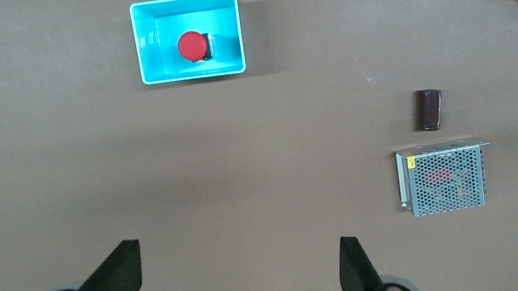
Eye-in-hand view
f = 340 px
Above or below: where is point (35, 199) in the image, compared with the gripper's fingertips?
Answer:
Above
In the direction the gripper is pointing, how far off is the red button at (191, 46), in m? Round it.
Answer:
0.29 m
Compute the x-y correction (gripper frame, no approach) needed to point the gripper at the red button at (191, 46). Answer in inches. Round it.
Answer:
Left 3 in / up 5 in
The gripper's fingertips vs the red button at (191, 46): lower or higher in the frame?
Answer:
Lower
